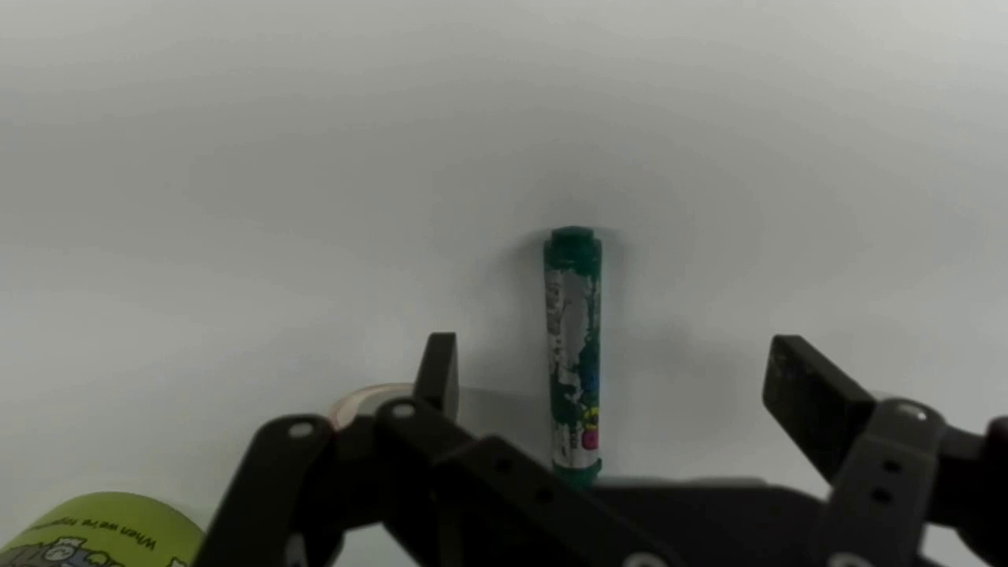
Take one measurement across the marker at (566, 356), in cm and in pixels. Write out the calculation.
True size ≈ 1.9 cm
Edges: (546, 356), (600, 356)
Size in pixels = 600 - 546 = 54 px
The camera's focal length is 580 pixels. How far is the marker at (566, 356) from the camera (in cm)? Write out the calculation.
Depth = focal length * true size / size in pixels = 580 * 1.9 / 54 = 20.4 cm
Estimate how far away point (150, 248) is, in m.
0.20
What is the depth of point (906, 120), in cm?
19.4
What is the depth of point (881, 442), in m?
0.10
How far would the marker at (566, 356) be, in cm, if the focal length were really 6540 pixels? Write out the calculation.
Depth = focal length * true size / size in pixels = 6540 * 1.9 / 54 = 230.1 cm
